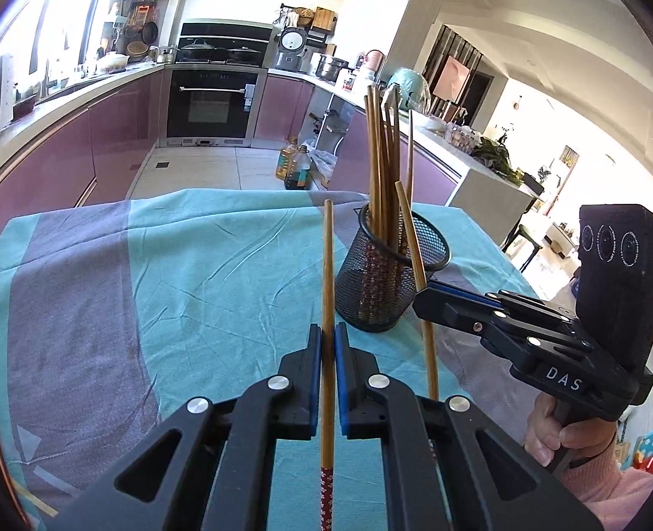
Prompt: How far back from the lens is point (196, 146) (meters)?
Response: 1.989 meters

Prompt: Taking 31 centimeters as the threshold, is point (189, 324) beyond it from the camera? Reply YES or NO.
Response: NO

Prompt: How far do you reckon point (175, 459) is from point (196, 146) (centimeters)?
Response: 252.7 centimeters

